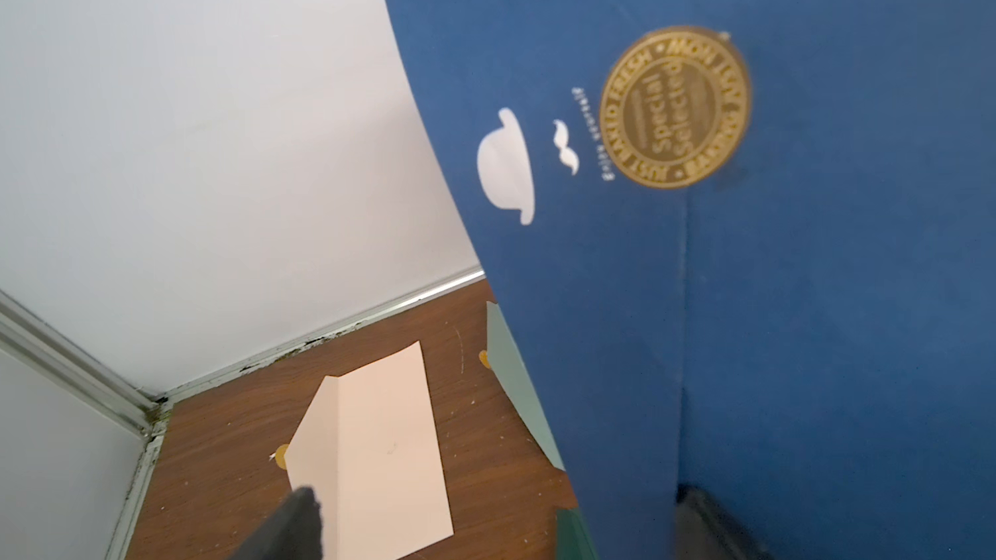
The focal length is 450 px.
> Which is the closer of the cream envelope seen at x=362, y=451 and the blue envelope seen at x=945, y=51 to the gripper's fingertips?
blue envelope
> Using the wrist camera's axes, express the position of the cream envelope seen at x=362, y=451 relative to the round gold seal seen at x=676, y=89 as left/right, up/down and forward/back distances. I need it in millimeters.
left: 167, down: 228, forward: 393
